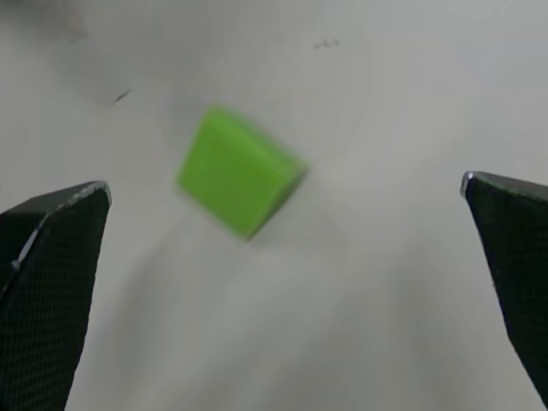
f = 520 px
> Looking at this photo, what's the depth of the point at (59,395)? Tell me briefly.
Looking through the camera, the point at (59,395) is about 7.5cm away.
> Estimate depth: the point at (278,196). Tell me briefly.
The point at (278,196) sits 14.9cm from the camera.
> depth of the point at (268,187)
Tell me briefly.
The estimated depth of the point at (268,187) from the camera is 14.6cm.
> How far off is the point at (119,127) from whoever took this picture? Tell me briefly.
From the viewpoint of this photo, the point at (119,127) is 16.3cm away.
